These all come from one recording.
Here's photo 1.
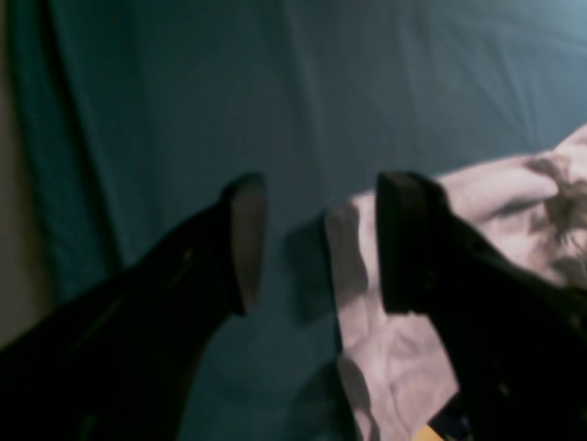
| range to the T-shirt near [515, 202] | 0.387 metres |
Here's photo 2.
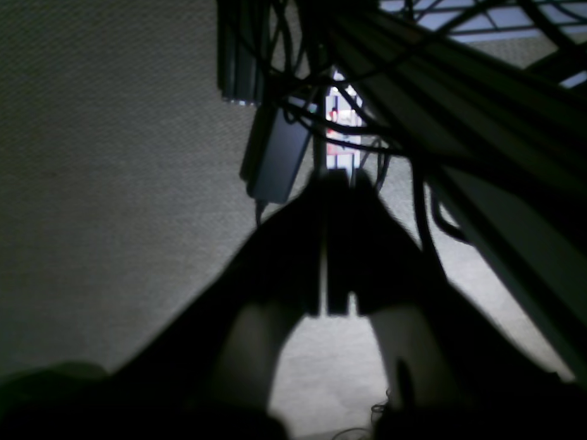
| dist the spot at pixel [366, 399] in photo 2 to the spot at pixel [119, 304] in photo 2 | 0.791 metres |
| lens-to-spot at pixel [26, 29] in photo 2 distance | 0.528 metres |
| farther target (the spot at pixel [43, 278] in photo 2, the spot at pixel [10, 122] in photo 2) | The spot at pixel [43, 278] in photo 2 |
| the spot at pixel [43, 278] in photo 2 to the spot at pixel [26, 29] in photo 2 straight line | 0.497 metres |
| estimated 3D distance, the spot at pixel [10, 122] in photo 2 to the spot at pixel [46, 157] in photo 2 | 0.068 metres |
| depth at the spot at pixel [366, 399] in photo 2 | 1.103 metres |
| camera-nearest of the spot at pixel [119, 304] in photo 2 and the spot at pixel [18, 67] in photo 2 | The spot at pixel [18, 67] in photo 2 |
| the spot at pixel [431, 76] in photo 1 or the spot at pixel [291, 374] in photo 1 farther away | The spot at pixel [431, 76] in photo 1 |
